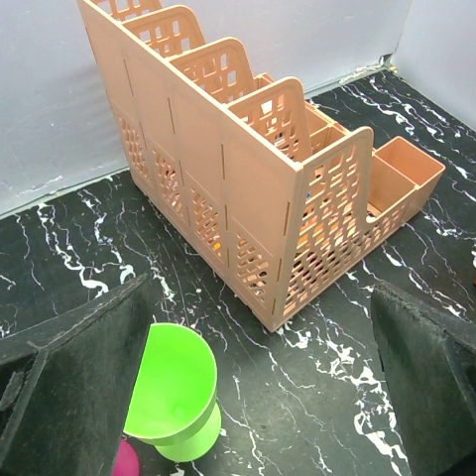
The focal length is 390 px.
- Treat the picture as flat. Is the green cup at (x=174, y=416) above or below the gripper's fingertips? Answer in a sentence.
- The green cup at (x=174, y=416) appears below the gripper's fingertips in the picture.
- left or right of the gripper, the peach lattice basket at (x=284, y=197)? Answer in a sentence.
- The side of the gripper that the peach lattice basket at (x=284, y=197) is on is the right.
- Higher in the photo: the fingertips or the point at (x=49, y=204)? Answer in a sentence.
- The point at (x=49, y=204) is higher in the photo.
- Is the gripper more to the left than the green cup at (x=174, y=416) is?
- No
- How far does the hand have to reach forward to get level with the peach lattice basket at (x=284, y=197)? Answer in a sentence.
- To be level with the peach lattice basket at (x=284, y=197), the gripper must still advance 12.4cm.
